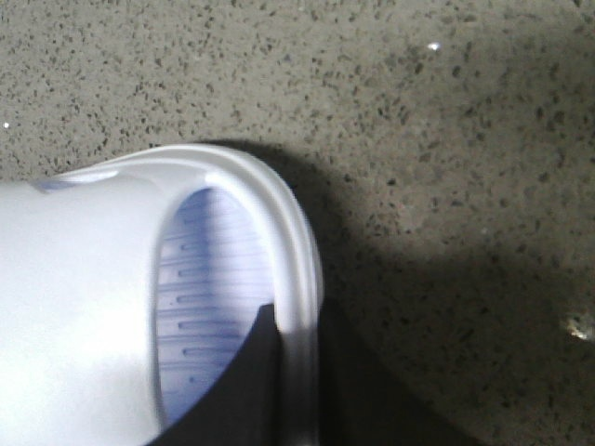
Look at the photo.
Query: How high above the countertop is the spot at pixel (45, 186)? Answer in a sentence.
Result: Its height is 1.5 cm.
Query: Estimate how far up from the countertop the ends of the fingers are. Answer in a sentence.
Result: I'd estimate 2.3 cm.
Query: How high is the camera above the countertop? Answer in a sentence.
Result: The camera is at 13.3 cm.
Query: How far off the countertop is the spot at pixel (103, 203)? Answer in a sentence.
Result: It's 2.3 cm up.
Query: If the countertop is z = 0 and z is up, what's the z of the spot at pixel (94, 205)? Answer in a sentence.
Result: It's 2.3 cm up.
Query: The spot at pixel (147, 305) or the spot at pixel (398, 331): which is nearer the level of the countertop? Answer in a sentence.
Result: The spot at pixel (398, 331) is lower.
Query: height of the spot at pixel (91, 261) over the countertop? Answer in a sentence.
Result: Its height is 2.7 cm.
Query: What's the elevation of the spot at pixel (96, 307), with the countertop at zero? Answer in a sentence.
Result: Its height is 2.8 cm.
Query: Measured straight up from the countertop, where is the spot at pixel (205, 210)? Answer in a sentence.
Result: It's 1.5 cm up.
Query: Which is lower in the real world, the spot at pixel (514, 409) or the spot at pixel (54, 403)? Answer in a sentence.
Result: It's the spot at pixel (514, 409).
